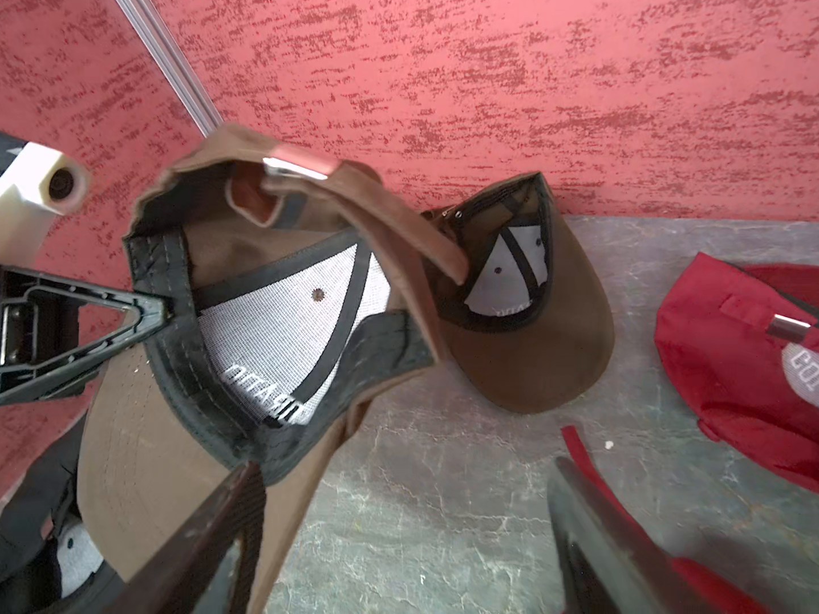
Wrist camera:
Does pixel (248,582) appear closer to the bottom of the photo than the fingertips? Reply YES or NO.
YES

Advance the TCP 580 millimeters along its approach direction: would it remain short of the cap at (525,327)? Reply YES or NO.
NO

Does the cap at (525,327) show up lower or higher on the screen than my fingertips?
Higher

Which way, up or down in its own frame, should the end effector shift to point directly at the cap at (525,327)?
Down

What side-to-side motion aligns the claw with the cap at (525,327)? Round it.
Right 5 inches

